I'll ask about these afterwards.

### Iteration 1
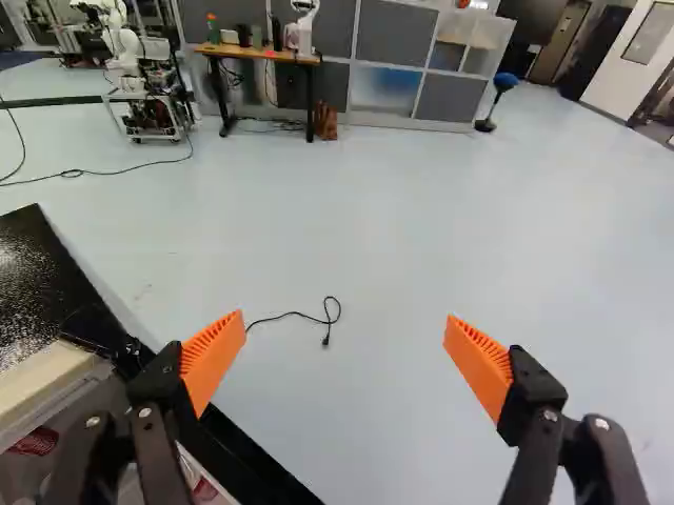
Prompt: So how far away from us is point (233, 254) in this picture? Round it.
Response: Approximately 5 feet

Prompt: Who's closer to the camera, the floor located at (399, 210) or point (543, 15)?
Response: The floor located at (399, 210)

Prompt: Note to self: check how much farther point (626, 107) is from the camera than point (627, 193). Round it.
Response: Approximately 6 feet

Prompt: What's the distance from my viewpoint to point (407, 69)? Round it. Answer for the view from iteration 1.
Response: Approximately 9 feet


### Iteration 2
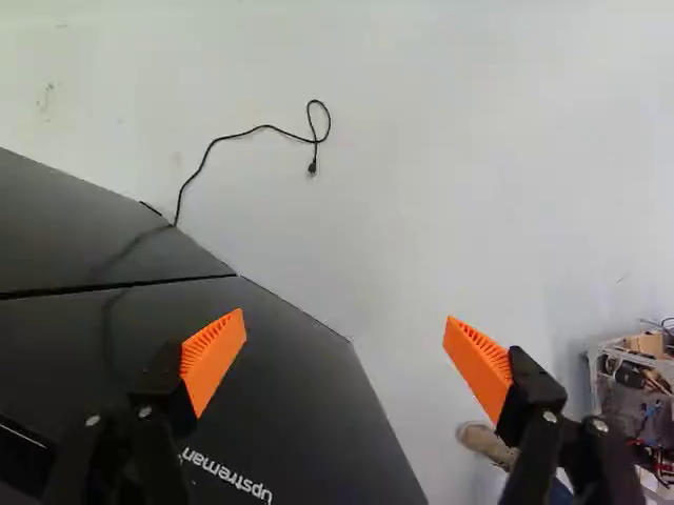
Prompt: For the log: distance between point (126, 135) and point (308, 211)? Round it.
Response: Approximately 2 feet

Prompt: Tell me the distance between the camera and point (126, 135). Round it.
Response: Approximately 3 feet

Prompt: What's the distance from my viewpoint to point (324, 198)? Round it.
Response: Approximately 3 feet

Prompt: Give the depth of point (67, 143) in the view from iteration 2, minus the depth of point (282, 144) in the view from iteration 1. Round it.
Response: -6 feet

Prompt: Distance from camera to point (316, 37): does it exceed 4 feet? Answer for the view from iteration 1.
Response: Yes

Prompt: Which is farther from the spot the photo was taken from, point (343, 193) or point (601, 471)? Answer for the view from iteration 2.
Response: Point (343, 193)

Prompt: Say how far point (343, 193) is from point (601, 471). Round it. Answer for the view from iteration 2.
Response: Approximately 3 feet

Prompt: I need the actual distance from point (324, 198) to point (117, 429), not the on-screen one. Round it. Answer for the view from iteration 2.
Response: Approximately 3 feet

